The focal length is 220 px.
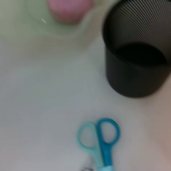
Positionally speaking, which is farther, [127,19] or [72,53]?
[72,53]

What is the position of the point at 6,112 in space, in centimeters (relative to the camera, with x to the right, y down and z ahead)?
(-10.3, 3.5, 28.5)

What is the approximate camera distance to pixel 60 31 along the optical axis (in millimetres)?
316

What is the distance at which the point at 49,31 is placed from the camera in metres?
0.32

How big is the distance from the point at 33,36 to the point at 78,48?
0.231 ft

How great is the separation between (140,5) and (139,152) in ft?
0.53

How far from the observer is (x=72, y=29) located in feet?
1.03

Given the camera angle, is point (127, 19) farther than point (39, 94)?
No

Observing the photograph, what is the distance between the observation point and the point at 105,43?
0.20 meters

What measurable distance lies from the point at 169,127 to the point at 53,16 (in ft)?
0.73

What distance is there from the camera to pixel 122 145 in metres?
0.25

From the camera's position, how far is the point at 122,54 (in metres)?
0.29

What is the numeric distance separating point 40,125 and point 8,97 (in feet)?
0.20

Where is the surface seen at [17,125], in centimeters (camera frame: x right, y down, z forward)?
(-8.7, 5.1, 27.7)

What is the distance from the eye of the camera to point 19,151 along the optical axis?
266 millimetres

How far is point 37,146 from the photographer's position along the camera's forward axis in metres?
0.27

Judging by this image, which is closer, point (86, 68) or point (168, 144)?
point (168, 144)

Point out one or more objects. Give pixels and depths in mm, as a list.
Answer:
- pen holder (146, 46): 286 mm
- fruit plate (43, 28): 321 mm
- peach (68, 9): 277 mm
- scissors (98, 140): 257 mm
